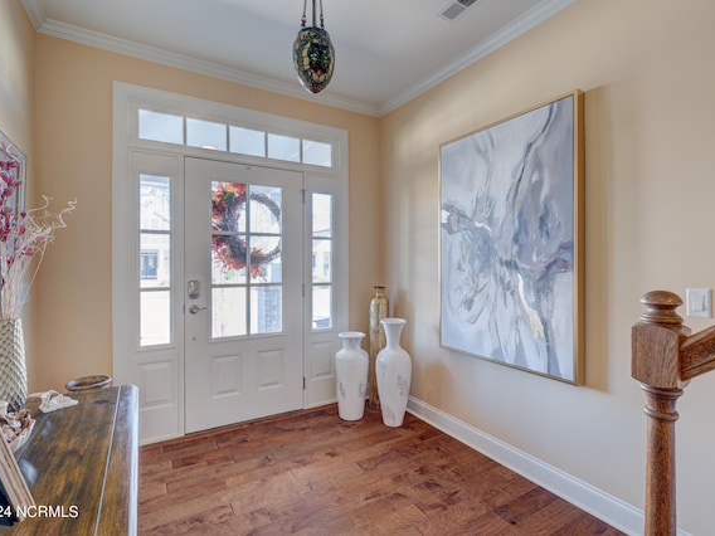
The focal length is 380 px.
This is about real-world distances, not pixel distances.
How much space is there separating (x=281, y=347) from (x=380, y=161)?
1957mm

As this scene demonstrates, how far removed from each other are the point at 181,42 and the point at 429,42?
5.49 ft

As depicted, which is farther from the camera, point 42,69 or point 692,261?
point 42,69

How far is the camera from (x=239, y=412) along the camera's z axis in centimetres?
301

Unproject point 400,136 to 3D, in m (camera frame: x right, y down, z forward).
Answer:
(0.39, -1.18, 3.37)

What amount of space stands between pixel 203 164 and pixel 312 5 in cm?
138

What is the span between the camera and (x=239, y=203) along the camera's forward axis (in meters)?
3.00

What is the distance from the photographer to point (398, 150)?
11.1 feet

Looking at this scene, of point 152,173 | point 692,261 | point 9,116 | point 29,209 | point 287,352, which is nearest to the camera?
point 692,261

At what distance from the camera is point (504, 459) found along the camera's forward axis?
237cm

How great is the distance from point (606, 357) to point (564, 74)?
1.55m

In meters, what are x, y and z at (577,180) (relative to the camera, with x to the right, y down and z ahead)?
(1.14, -0.45, 1.92)

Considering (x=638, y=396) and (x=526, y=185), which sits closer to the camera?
(x=638, y=396)

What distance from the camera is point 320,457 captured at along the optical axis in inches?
98.2

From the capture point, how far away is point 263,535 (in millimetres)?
1795

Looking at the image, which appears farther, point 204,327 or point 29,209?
point 204,327

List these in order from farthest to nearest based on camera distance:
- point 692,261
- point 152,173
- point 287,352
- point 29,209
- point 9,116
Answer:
point 287,352, point 152,173, point 29,209, point 9,116, point 692,261

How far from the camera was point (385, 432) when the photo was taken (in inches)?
112

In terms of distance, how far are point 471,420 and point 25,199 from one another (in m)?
3.09

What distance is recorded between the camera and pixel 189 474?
231cm

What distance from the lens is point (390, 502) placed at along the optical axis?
2019 mm

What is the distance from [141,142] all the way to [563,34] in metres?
2.75

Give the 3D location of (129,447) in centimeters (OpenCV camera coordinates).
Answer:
(-69, 54, 117)
